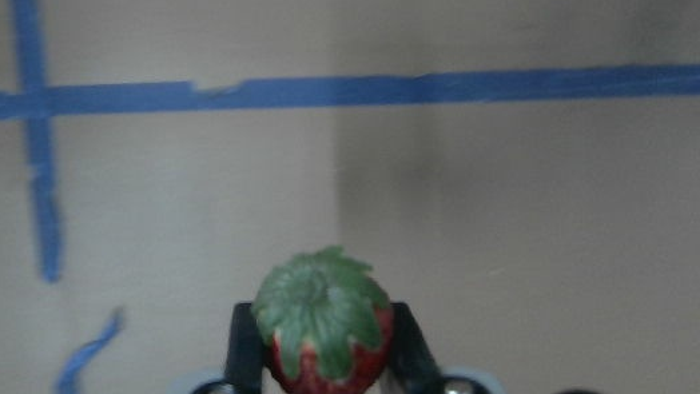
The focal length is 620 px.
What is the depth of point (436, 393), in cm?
11.3
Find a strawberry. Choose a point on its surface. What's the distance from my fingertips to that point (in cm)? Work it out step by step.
Where the fingertips would meet: at (321, 341), depth ≈ 16.0 cm
Strawberry: at (323, 326), depth ≈ 12.5 cm
Forward = object depth - fingertip depth = 12.5 - 16.0 = -3.5 cm
Right of the fingertips ≈ -0.2 cm
Down from the fingertips ≈ -1.6 cm
Straight-line distance = sqrt(forward^2 + right^2 + down^2) = sqrt((-3.5)^2 + (-0.2)^2 + (-1.6)^2) = 3.9 cm
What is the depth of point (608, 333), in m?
0.205
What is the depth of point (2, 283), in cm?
21.8
